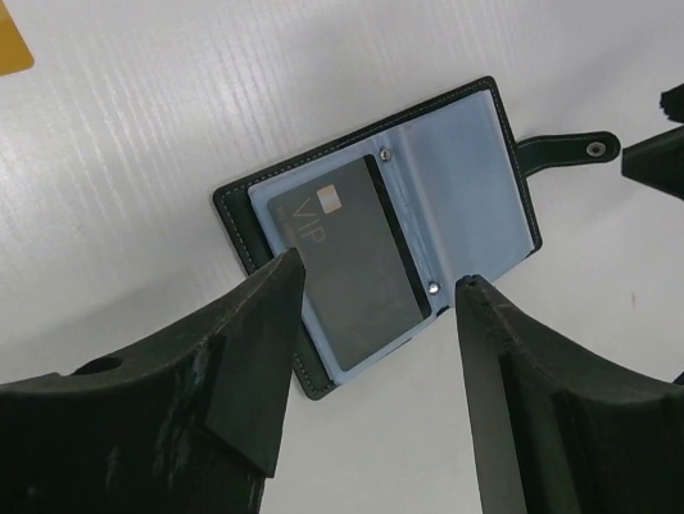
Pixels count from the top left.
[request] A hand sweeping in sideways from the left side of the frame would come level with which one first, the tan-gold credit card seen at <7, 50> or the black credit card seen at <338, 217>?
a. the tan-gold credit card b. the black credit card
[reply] a
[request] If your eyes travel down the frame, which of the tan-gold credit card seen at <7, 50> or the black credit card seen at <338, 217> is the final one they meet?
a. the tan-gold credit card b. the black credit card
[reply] b
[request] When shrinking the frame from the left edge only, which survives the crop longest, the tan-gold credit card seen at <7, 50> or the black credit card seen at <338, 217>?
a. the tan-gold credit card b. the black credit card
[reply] b
